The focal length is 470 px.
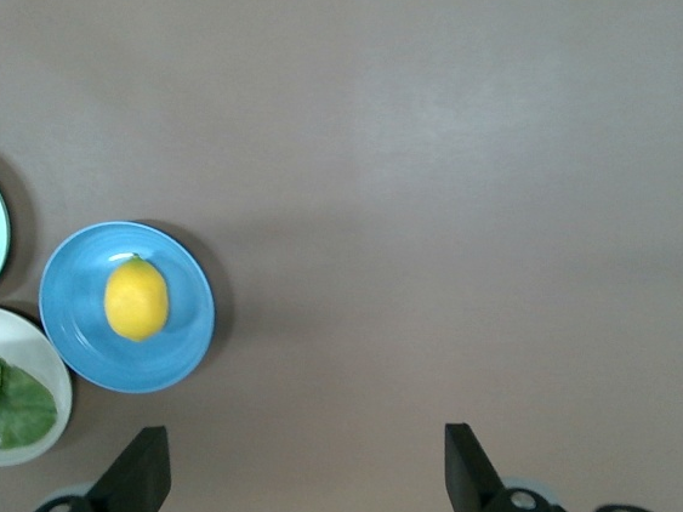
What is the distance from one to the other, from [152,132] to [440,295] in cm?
36.6

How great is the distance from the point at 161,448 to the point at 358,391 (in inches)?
16.80

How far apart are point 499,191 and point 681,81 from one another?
211mm

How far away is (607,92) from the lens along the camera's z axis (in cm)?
48.6

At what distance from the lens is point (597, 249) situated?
51.3cm

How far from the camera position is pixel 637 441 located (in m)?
0.548

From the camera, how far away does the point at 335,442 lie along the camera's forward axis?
0.564 m

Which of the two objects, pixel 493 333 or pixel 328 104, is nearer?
pixel 328 104

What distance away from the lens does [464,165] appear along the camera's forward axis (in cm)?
50.4

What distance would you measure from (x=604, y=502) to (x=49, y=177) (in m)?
0.756

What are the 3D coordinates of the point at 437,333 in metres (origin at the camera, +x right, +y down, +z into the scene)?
(0.109, 0.088, 0.536)

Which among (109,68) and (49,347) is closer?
(109,68)

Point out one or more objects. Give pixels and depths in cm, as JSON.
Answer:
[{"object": "lemon", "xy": [135, 299], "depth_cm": 47.6}]

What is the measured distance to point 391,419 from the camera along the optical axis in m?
0.556

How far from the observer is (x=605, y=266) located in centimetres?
51.6

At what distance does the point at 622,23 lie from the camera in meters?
0.474

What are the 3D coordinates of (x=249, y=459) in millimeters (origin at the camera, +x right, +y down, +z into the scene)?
(-113, 250, 572)
